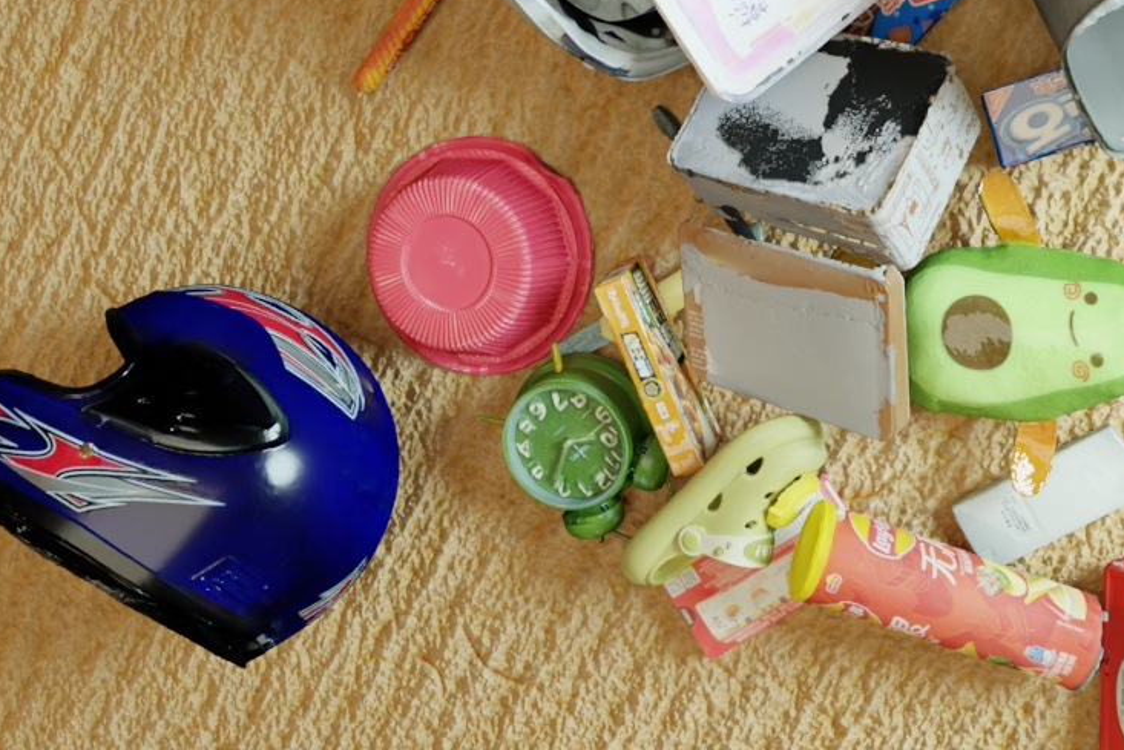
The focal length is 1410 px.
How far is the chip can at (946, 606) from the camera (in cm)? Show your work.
Edges: (795, 544), (1102, 646)
Physical span parallel to the image plane ≈ 22.7 cm
Span in pixels = sqrt((1102 - 795)^2 + (646 - 544)^2) = 324 px
Depth = focal length * physical span / span in pixels = 1410 * 22.7 / 324 = 98.8 cm
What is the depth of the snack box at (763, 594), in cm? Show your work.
Edges: (681, 618), (844, 503)
Physical span parallel to the image plane ≈ 15.1 cm
Span in pixels = sqrt((844 - 681)^2 + (618 - 503)^2) = 199 px
Depth = focal length * physical span / span in pixels = 1410 * 15.1 / 199 = 107.0 cm
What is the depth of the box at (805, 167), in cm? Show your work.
Edges: (697, 97), (955, 185)
Physical span parallel to the image plane ≈ 18.5 cm
Span in pixels = sqrt((955 - 697)^2 + (185 - 97)^2) = 273 px
Depth = focal length * physical span / span in pixels = 1410 * 18.5 / 273 = 95.5 cm
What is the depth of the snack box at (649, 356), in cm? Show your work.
Edges: (611, 272), (699, 468)
Physical span parallel to the image plane ≈ 15.9 cm
Span in pixels = sqrt((699 - 611)^2 + (468 - 272)^2) = 215 px
Depth = focal length * physical span / span in pixels = 1410 * 15.9 / 215 = 104.3 cm
